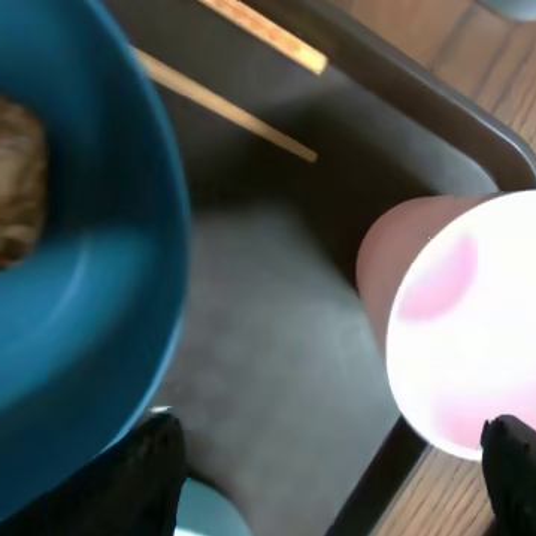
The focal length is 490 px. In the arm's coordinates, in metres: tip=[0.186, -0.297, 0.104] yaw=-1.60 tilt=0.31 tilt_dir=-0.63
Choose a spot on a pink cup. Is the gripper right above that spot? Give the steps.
Pink cup: pixel (523, 323)
Going straight down, the gripper lands at: (289, 298)
Gap right in the picture ≈ 0.078 m
Gap up in the picture ≈ 0.000 m
Picture right, in the arm's axes = (cos(yaw), sin(yaw)) = (cos(-1.60), sin(-1.60)) = (-0.029, -1.000)
Picture up, in the arm's axes = (-sin(yaw), cos(yaw)) = (1.000, -0.029)
Move = gap right · picture right + gap up · picture up = 0.078 · (-0.029, -1.000) + 0.000 · (1.000, -0.029) = (-0.002, -0.078) m
New position = tip + move = (0.186, -0.297) + (-0.002, -0.078) = (0.184, -0.375) m
Length of the move = √((-0.002)² + (-0.078)²) = 0.078 m
Lined up (within 0.02 m)? 0.078 ≥ 0.02, so no
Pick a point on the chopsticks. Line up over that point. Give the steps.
Chopsticks: pixel (230, 109)
Going straight down, the gripper lands at: (289, 298)
Gap right in the picture ≈ -0.021 m
Gap up in the picture ≈ 0.072 m
Picture right, in the arm's axes = (cos(yaw), sin(yaw)) = (cos(-1.60), sin(-1.60)) = (-0.029, -1.000)
Picture up, in the arm's axes = (-sin(yaw), cos(yaw)) = (1.000, -0.029)
Move = gap right · picture right + gap up · picture up = -0.021 · (-0.029, -1.000) + 0.072 · (1.000, -0.029) = (0.073, 0.019) m
New position = tip + move = (0.186, -0.297) + (0.073, 0.019) = (0.259, -0.278) m
Length of the move = √(0.073² + 0.019²) = 0.075 m
Already lined up (within 0.02 m)? 0.075 ≥ 0.02, so no
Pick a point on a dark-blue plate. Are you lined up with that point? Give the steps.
Dark-blue plate: pixel (6, 299)
Going straight down, the gripper lands at: (289, 298)
Gap right in the picture ≈ -0.105 m
Gap up in the picture ≈ 0.003 m
Picture right, in the arm's axes = (cos(yaw), sin(yaw)) = (cos(-1.60), sin(-1.60)) = (-0.029, -1.000)
Picture up, in the arm's axes = (-sin(yaw), cos(yaw)) = (1.000, -0.029)
Move = gap right · picture right + gap up · picture up = -0.105 · (-0.029, -1.000) + 0.003 · (1.000, -0.029) = (0.006, 0.105) m
New position = tip + move = (0.186, -0.297) + (0.006, 0.105) = (0.192, -0.192) m
Length of the move = √(0.006² + 0.105²) = 0.105 m
Lined up (within 0.02 m)? 0.105 ≥ 0.02, so no
